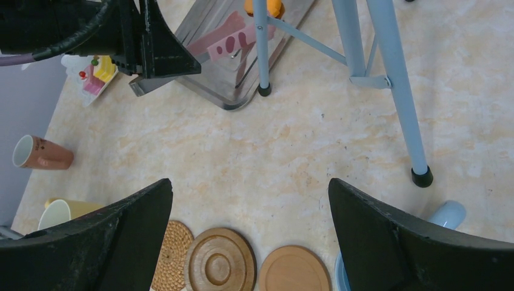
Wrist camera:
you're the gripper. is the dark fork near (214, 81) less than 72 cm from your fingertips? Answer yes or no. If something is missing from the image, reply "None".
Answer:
None
Point to the blue tripod, then give the depth in cm. If something is missing from the image, reply "None".
Answer:
(403, 97), 20 cm
Give the pixel coordinates of a yellow cup. If something is missing from the image, reply "None".
Answer:
(60, 212)
